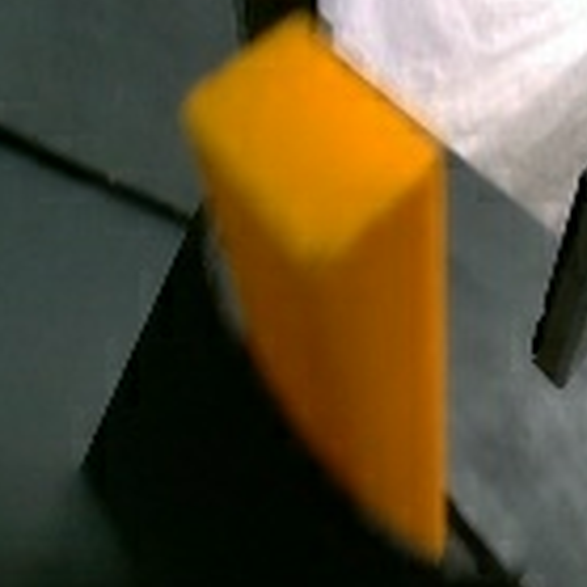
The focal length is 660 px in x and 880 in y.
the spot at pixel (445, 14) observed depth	72 centimeters
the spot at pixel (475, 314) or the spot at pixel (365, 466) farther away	the spot at pixel (475, 314)
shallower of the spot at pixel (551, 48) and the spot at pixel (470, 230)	the spot at pixel (470, 230)
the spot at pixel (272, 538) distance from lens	17 centimeters
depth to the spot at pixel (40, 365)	24 centimeters
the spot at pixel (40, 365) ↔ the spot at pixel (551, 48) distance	55 centimeters
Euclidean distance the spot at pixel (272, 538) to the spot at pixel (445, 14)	64 centimeters
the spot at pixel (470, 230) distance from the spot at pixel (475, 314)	7 centimeters
